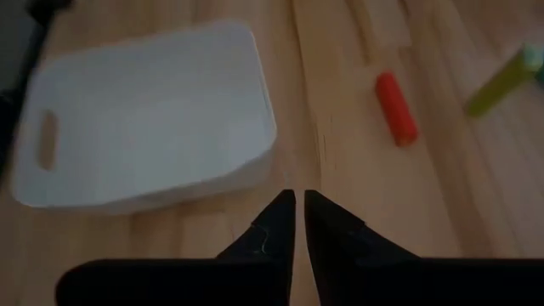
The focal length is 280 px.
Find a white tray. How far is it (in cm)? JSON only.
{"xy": [145, 115], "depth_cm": 30.2}
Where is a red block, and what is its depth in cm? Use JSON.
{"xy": [397, 108], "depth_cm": 27.1}
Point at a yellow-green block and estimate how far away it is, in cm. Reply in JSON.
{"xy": [503, 82], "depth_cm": 24.1}
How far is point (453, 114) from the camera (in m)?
0.284
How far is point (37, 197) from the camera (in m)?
0.196
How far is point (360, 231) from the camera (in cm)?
7.1
